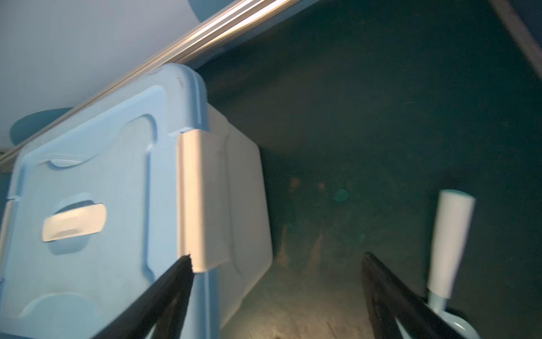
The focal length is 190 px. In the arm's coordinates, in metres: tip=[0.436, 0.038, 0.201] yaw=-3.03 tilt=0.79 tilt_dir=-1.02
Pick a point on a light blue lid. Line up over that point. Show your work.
Light blue lid: pixel (104, 159)
Spot straight below the gripper: (325, 224)
Offset right in the image ~ -0.186 m
Offset up in the image ~ 0.069 m
Image right, in the arm's axes = (cos(yaw), sin(yaw)) = (cos(-3.03), sin(-3.03)) = (-0.994, -0.111)
Image up, in the arm's axes = (-sin(yaw), cos(yaw)) = (0.111, -0.994)
Move = offset right * image right + offset up * image up = -0.186 * (-0.994, -0.111) + 0.069 * (0.111, -0.994) = (0.193, -0.048) m
New position = tip + move = (0.436, 0.038) + (0.193, -0.048) = (0.629, -0.010) m
Length of the move = sqrt(0.193**2 + (-0.048)**2) = 0.199 m
Lined up already (within 0.02 m)? 0.199 >= 0.02, so no
